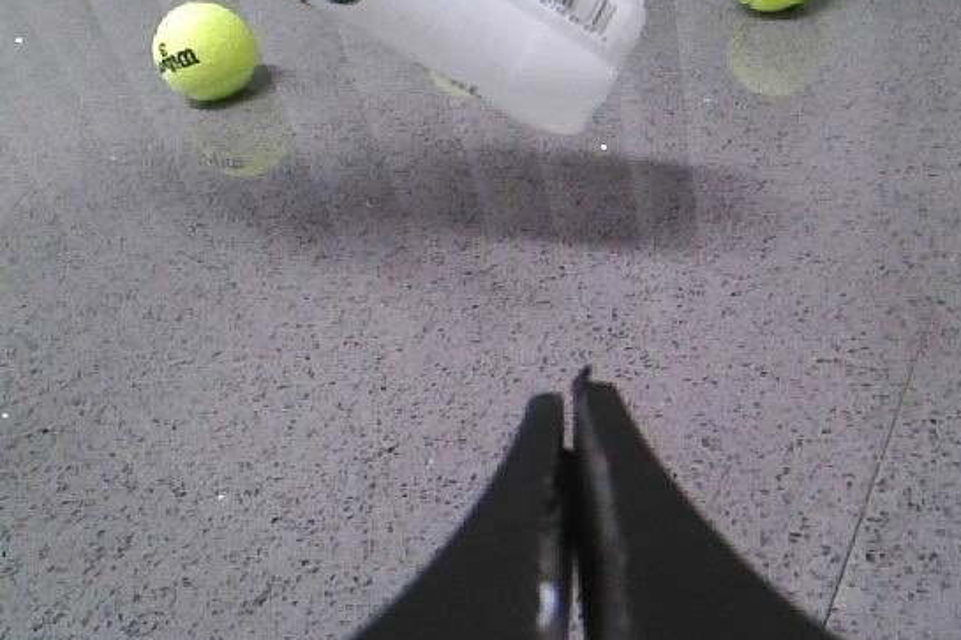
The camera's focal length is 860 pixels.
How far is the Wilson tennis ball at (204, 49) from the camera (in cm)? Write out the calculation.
Physical size ≈ 6.4 cm
Opposite edges: (183, 93), (225, 9)
Apparent size = √((225 - 183)² + (93 - 9)²) = 94 px
Distance from the camera = focal length · physical size / apparent size = 860 · 6.4 / 94 = 58.6 cm
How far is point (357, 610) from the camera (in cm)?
26.8
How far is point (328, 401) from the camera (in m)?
0.35
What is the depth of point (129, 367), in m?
0.39
